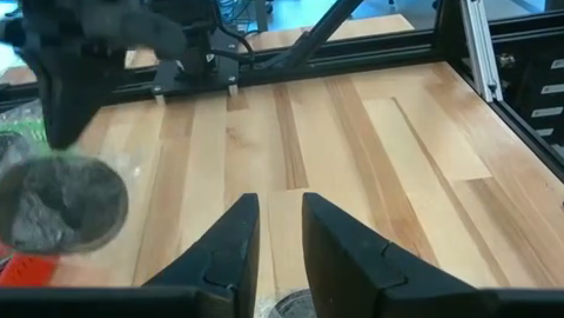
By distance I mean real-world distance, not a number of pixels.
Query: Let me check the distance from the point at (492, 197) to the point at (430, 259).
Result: 3.8 inches
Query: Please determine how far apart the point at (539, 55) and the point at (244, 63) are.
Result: 16.3 inches
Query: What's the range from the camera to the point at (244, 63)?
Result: 22.0 inches
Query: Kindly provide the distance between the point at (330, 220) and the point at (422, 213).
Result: 11.6 inches
